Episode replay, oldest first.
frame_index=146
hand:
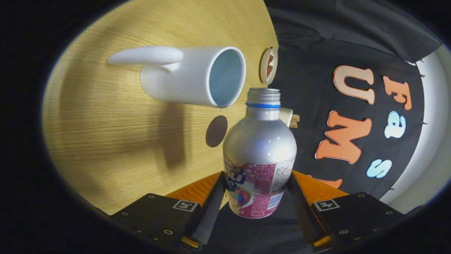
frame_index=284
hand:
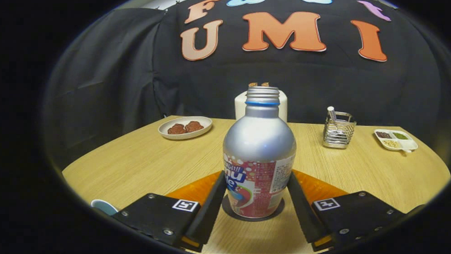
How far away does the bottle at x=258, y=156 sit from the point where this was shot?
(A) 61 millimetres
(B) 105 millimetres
B

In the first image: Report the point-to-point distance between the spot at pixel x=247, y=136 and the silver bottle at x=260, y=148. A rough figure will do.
14 millimetres

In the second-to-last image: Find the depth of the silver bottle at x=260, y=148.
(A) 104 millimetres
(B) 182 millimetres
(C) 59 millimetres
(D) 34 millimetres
A

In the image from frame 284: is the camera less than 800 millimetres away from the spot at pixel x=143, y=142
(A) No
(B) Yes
B

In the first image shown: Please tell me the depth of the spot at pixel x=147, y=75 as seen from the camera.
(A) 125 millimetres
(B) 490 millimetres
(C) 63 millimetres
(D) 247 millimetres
A

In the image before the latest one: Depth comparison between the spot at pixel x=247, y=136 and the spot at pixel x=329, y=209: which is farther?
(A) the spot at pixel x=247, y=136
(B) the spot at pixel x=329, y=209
A

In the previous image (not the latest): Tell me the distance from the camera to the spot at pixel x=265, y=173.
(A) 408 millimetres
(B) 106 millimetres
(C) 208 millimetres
B

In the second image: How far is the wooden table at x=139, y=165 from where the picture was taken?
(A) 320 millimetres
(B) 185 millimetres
A

